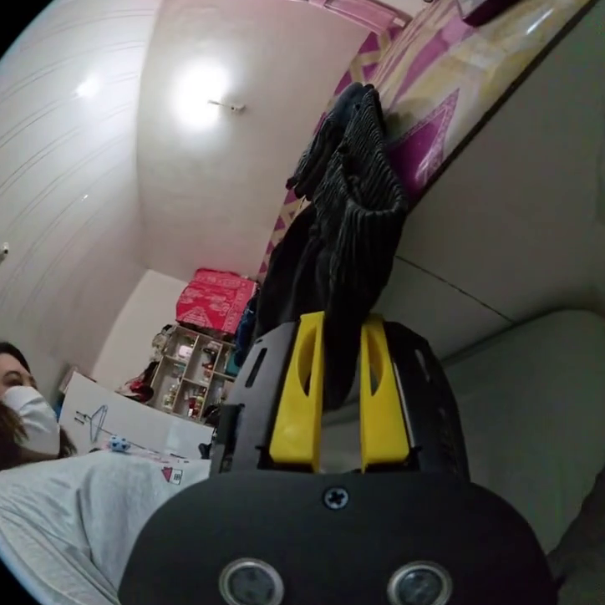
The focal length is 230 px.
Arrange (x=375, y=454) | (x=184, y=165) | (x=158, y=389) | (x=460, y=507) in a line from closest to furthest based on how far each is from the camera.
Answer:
1. (x=460, y=507)
2. (x=375, y=454)
3. (x=184, y=165)
4. (x=158, y=389)

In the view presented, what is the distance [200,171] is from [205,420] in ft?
9.525

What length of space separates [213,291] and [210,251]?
0.574m

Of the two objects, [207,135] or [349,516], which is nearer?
[349,516]

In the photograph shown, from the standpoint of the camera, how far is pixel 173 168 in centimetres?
225.5

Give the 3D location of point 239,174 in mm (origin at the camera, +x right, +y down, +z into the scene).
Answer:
(-699, -1335, 2282)

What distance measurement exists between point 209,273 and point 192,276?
0.462m

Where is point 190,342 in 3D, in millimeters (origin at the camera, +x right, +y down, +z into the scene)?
(-1723, 578, 3433)

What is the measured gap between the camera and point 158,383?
2907 mm

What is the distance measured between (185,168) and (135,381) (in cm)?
265.7

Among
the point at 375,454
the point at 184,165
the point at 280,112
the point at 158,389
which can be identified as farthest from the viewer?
the point at 158,389

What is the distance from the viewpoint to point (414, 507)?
35 millimetres

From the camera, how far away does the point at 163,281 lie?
148.58 inches

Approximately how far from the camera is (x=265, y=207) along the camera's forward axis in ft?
8.524

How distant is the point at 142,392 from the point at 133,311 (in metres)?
1.414

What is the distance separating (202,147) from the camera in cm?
204.9

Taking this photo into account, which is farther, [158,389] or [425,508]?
[158,389]

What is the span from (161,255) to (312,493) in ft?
13.788

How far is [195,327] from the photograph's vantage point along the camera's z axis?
327.8cm

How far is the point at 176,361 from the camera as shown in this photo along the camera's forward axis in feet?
10.271

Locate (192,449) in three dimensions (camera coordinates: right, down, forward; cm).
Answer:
(-133.7, 163.8, 229.2)

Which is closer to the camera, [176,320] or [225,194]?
[225,194]

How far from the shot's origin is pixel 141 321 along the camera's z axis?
3324 mm
